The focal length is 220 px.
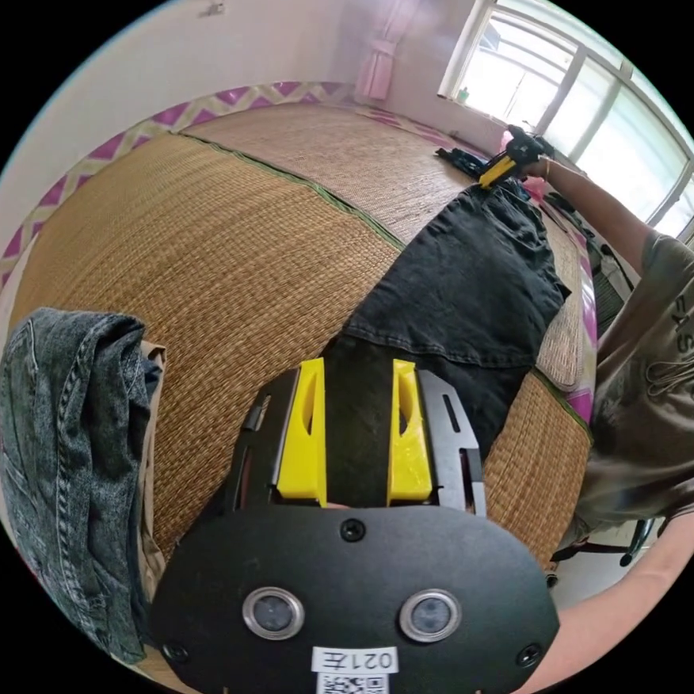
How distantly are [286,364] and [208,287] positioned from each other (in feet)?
0.546

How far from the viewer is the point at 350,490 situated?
0.648ft

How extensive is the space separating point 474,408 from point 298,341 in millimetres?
239

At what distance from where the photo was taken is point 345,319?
0.285 metres

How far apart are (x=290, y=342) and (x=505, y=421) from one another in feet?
1.019

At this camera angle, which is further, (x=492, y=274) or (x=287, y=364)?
(x=492, y=274)

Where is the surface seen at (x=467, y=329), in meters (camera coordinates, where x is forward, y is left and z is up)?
(0.305, -0.181, 0.027)

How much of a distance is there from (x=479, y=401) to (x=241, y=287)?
358 millimetres

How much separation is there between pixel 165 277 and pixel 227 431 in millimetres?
264

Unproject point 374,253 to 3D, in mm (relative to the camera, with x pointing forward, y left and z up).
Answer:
(350, -44, 153)

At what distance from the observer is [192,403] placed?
214 millimetres

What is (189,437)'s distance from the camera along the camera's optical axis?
198 mm

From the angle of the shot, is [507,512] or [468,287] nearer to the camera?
[507,512]

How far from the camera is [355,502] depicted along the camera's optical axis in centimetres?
19.3

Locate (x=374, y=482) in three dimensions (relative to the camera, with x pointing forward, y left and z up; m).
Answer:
(0.204, -0.027, -0.140)

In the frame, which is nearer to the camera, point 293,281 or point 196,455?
point 196,455

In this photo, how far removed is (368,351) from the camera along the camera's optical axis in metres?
0.263

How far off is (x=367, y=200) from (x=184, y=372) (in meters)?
0.474

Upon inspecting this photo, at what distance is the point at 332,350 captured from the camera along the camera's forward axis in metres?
0.258

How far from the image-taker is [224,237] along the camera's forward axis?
32.5cm

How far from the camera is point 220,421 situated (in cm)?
21.2
